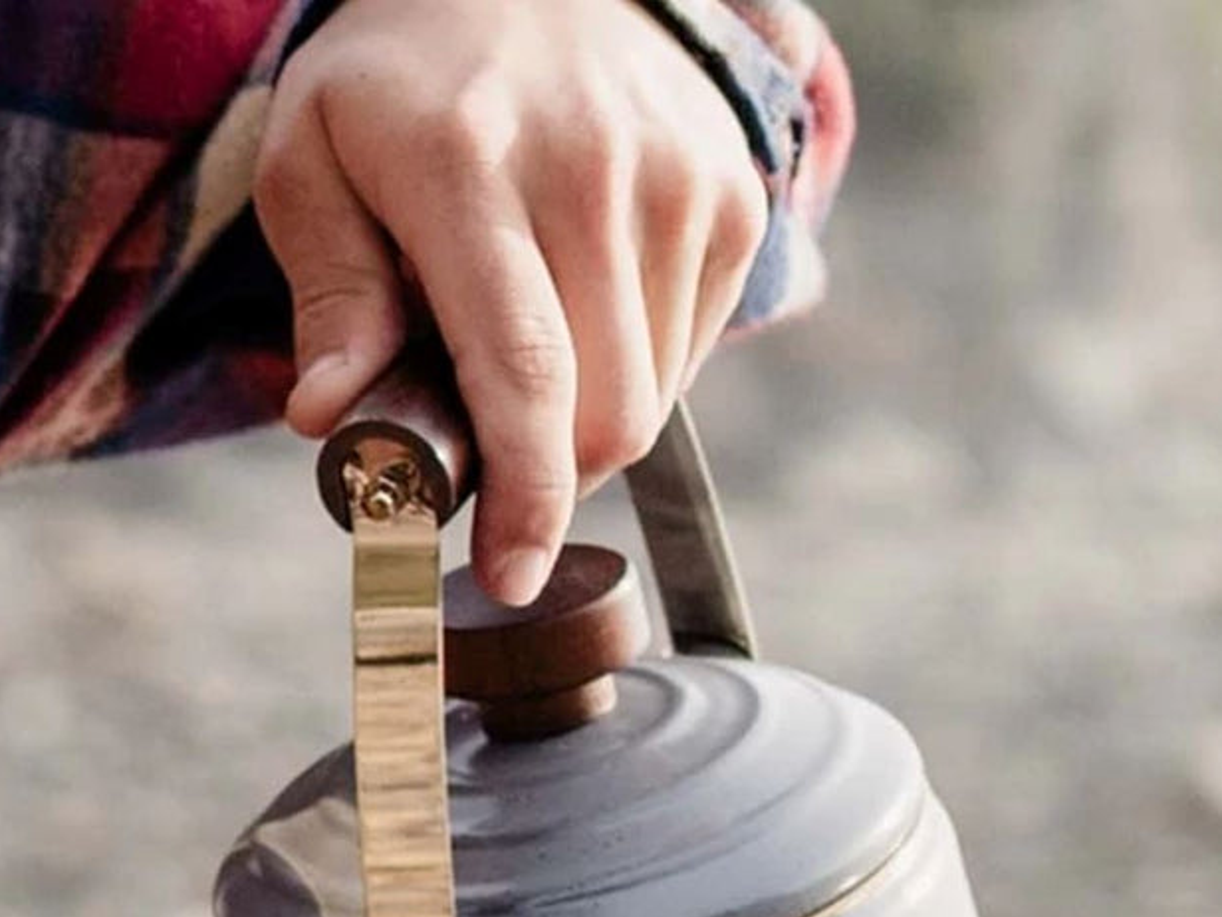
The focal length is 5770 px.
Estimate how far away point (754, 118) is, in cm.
119.8
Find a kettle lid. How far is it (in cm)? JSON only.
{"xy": [590, 812], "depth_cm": 111.8}
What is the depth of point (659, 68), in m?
1.17
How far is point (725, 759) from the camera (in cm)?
112.9
